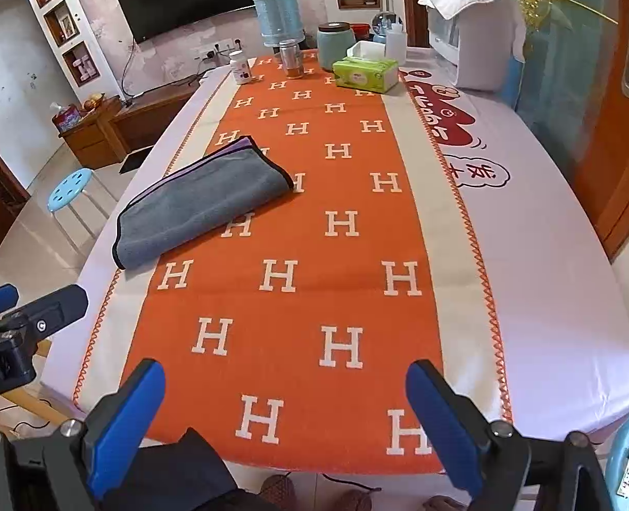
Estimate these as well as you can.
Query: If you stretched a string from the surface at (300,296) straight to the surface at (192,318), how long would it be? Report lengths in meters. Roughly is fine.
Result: about 0.14 m
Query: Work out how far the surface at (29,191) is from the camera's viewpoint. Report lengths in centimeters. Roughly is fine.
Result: about 233 cm
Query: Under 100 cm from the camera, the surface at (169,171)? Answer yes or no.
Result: yes
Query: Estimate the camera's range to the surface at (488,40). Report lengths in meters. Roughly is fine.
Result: about 0.52 m
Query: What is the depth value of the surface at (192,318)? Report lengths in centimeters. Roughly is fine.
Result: about 36 cm
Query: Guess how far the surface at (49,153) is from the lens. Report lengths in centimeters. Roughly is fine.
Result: about 258 cm
